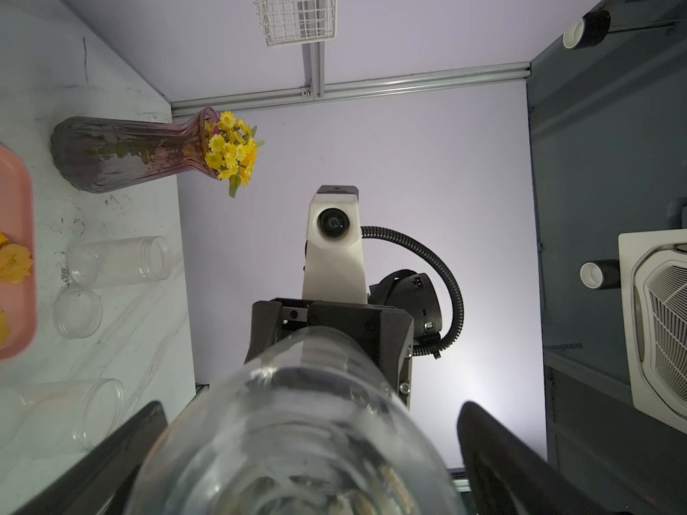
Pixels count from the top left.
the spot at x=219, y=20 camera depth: 502 millimeters.
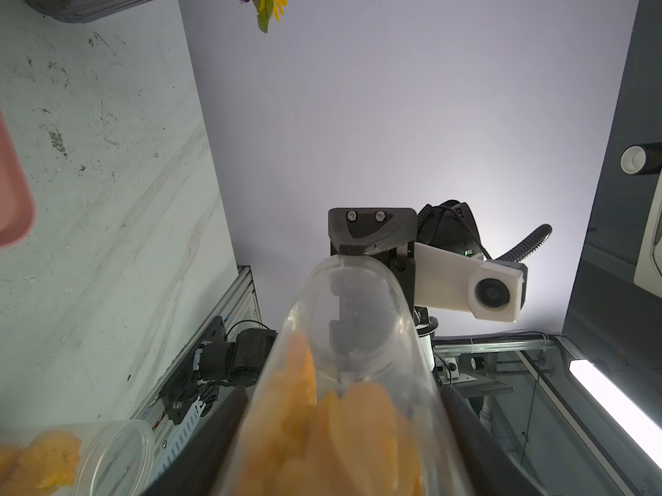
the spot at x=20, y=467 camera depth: 224 millimeters.
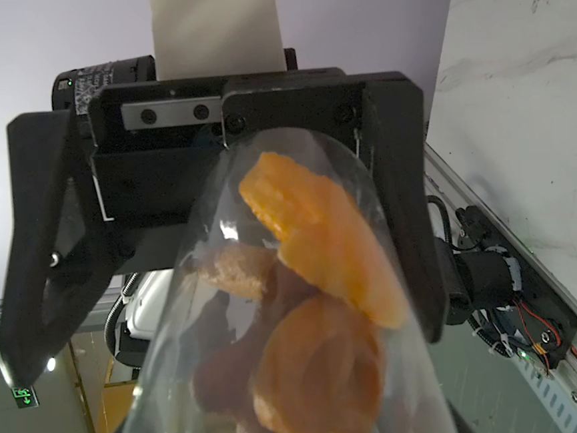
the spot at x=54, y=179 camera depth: 132 millimeters.
